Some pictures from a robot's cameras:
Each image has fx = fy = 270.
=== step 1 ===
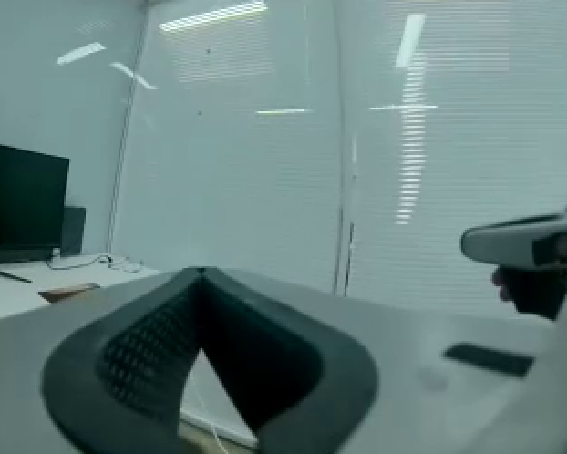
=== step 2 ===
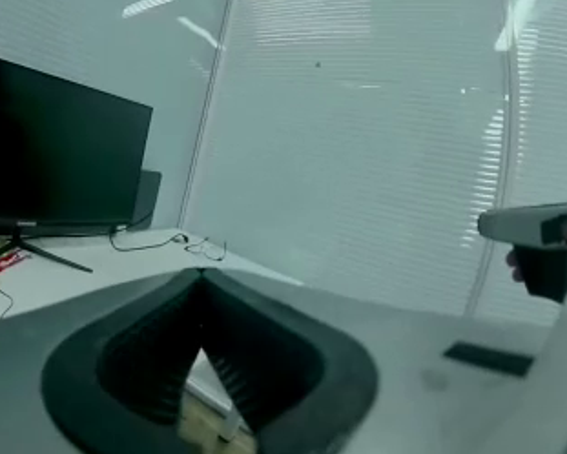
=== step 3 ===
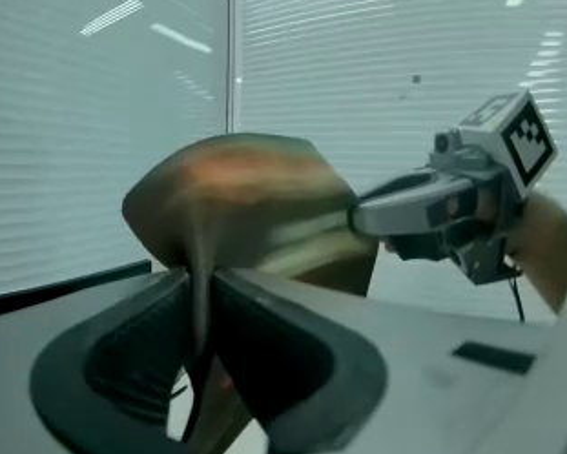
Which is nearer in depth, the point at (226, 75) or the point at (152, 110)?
point at (152, 110)
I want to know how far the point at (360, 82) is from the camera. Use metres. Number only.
0.6
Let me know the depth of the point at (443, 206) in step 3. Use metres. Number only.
0.2
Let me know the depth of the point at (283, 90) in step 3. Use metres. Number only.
0.7
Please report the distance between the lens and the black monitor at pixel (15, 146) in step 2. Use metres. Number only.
0.4
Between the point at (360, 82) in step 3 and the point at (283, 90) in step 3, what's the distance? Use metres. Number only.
0.2
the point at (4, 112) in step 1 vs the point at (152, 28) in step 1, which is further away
point at (152, 28) in step 1
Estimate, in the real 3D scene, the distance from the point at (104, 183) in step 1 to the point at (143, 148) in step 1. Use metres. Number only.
0.3
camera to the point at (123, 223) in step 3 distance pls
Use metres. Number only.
0.5
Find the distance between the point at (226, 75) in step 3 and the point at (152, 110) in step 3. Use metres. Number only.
0.3
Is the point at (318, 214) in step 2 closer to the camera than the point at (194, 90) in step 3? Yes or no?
No.
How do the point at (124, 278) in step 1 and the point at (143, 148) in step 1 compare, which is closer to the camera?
point at (124, 278) in step 1
